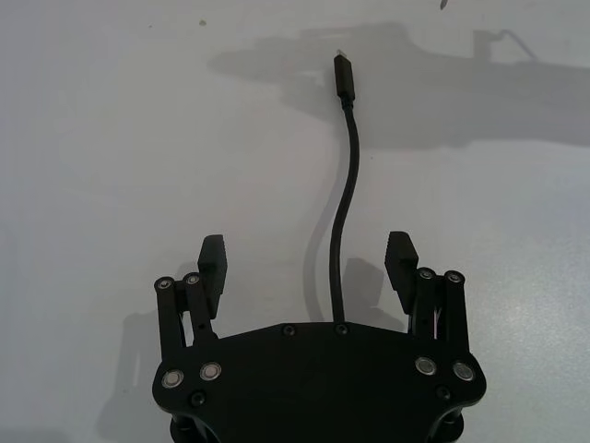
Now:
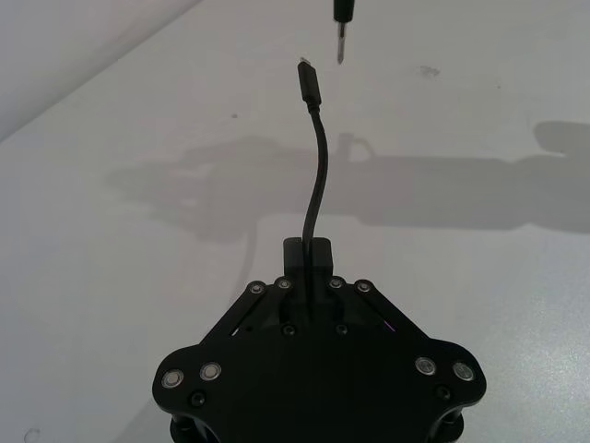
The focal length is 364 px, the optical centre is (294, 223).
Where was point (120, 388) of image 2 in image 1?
[57, 353]
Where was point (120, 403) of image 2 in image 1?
[57, 372]
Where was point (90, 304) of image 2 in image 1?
[20, 249]
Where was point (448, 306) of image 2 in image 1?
[462, 265]
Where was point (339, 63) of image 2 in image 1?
out of view
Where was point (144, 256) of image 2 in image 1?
[89, 191]
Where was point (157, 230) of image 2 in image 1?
[106, 159]
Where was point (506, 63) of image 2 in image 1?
out of view
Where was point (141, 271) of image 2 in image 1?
[85, 210]
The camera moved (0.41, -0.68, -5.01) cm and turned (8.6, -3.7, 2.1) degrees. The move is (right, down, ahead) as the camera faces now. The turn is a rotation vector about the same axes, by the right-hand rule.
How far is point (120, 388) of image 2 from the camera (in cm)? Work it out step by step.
Same point in image 1: (57, 353)
Lens distortion: small
With the camera's turn undone = (57, 353) rotated by (-8.6, 3.7, -2.1) degrees = (80, 421)
Shift in x = 80 - 120 = -40 px
Pixels from centre = 80 - 294 = -214 px
Depth = (focal length × move right - pixels from centre × move ahead) / shift = (364 × 0.41 - (-214) × (-5.01)) / (-40) = (149.24 - 1072.14) / (-40) = -922.9 / (-40) = 23.1 cm
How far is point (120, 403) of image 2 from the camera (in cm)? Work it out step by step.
Same point in image 1: (57, 372)
Lens distortion: small
With the camera's turn undone = (57, 372) rotated by (-8.6, 3.7, -2.1) degrees = (79, 442)
Shift in x = 79 - 120 = -41 px
Pixels from centre = 79 - 294 = -215 px
Depth = (focal length × move right - pixels from centre × move ahead) / shift = (364 × 0.41 - (-215) × (-5.01)) / (-41) = (149.24 - 1077.15) / (-41) = -927.91 / (-41) = 22.6 cm
